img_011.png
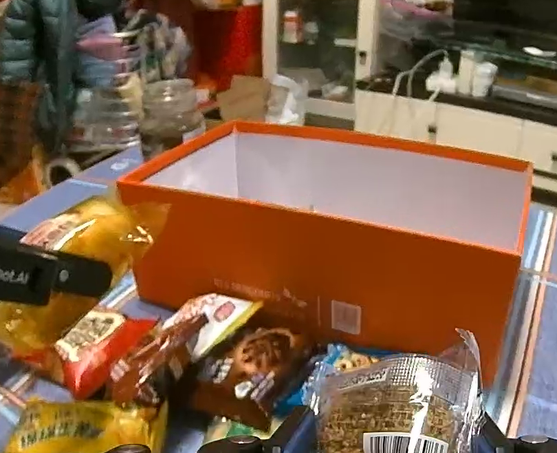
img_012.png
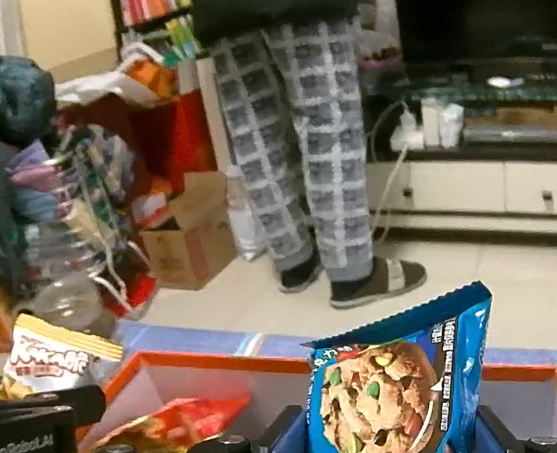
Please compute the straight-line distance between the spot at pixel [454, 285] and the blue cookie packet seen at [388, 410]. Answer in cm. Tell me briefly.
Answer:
Just about 123.2 centimeters.
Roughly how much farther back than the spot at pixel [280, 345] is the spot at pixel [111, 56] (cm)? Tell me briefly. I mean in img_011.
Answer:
by 114.9 centimeters
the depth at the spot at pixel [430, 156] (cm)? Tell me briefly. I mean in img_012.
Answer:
Around 140.7 centimeters.
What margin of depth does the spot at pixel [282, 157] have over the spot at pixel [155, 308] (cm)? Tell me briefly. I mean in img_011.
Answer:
My estimate is 8.5 centimeters.
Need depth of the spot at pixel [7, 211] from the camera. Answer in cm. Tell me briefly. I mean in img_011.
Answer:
The camera is 165.4 centimeters from the spot at pixel [7, 211].
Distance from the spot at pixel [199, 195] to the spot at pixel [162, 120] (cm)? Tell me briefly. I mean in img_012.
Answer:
My estimate is 37.5 centimeters.
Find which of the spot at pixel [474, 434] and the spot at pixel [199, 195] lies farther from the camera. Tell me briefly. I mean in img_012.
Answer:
Probably the spot at pixel [199, 195].
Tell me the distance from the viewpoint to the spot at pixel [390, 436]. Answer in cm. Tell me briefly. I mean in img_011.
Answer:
Somewhere near 10.8 centimeters.
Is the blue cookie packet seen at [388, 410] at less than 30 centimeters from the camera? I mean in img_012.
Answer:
yep
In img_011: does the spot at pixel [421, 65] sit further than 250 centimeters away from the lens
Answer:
nope
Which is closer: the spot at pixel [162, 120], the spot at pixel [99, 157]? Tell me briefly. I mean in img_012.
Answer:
The spot at pixel [99, 157], I think.
